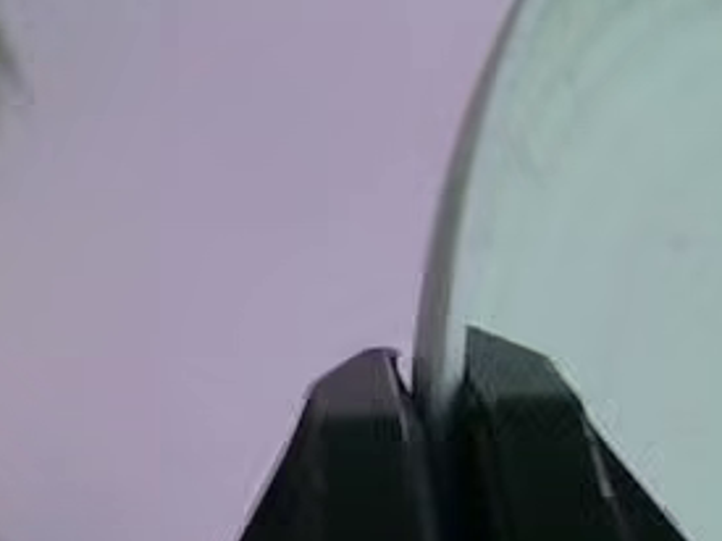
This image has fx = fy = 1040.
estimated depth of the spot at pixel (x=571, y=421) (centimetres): 8
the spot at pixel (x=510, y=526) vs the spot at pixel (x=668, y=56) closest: spot at pixel (x=510, y=526)
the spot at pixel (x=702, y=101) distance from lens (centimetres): 14
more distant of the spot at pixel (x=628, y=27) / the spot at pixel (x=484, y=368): spot at pixel (x=628, y=27)
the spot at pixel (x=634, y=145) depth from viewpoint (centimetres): 13
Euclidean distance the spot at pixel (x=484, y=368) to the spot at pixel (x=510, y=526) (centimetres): 2
